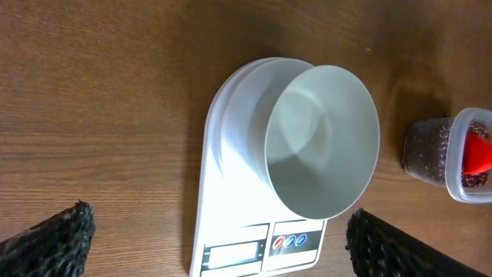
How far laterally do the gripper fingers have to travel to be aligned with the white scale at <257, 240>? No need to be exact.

32mm to the right

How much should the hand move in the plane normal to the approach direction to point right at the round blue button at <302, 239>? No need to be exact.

83mm to the right; 165mm down

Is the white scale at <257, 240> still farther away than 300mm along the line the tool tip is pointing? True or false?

False

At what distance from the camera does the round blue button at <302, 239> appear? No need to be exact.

291mm

